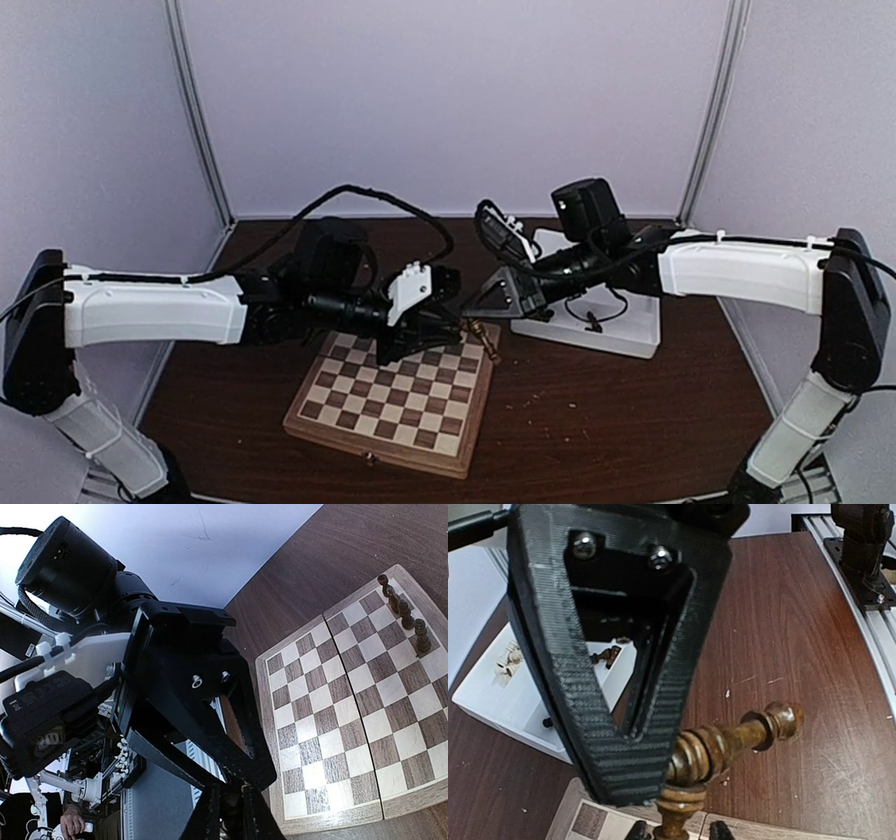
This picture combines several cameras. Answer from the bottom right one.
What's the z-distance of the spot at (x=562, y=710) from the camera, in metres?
0.068
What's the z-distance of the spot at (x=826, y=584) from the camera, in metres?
0.420
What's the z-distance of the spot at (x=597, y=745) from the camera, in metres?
0.067
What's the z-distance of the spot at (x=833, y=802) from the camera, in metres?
0.239
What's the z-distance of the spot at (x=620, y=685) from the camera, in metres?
0.377
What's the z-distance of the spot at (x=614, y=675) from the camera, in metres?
0.362
